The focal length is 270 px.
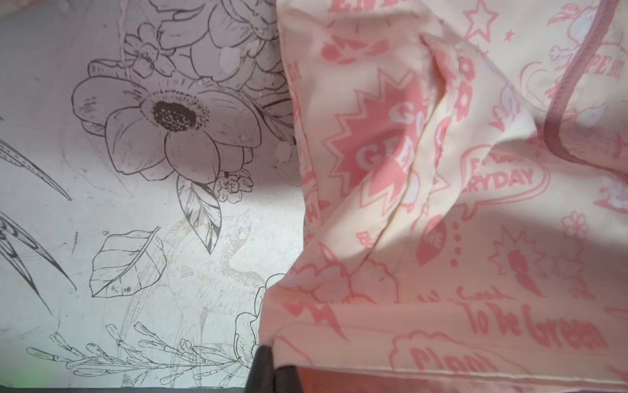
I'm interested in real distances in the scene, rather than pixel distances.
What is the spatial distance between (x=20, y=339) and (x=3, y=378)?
3.2cm

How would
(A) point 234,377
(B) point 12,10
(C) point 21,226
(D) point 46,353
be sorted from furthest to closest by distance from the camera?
1. (A) point 234,377
2. (D) point 46,353
3. (C) point 21,226
4. (B) point 12,10

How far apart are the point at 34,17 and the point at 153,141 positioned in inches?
2.82

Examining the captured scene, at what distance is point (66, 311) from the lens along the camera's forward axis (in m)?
0.150

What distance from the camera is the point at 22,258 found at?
0.135 meters

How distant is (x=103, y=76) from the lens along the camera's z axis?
0.129 m

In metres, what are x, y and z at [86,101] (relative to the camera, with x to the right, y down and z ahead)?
(-0.119, -0.047, 0.129)

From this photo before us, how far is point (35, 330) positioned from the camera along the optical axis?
14.7cm

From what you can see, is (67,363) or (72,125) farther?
(67,363)

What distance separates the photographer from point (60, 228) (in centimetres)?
13.8

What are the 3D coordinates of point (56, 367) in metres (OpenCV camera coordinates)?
(-0.173, 0.108, 0.156)

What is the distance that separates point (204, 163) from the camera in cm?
15.8

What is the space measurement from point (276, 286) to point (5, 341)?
19.1 centimetres

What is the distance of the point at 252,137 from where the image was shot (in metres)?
0.164

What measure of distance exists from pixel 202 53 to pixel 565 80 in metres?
0.240

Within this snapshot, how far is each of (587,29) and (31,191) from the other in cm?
35.0

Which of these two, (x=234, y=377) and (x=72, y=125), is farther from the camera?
(x=234, y=377)

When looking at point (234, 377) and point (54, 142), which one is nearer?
point (54, 142)

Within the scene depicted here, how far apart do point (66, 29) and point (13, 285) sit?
0.140 m

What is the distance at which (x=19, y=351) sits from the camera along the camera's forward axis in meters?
0.146

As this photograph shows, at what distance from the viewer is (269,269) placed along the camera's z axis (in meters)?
0.191

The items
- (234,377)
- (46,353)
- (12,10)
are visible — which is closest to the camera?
(12,10)

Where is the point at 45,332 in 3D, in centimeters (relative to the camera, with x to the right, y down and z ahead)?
(-17.2, 8.2, 14.9)
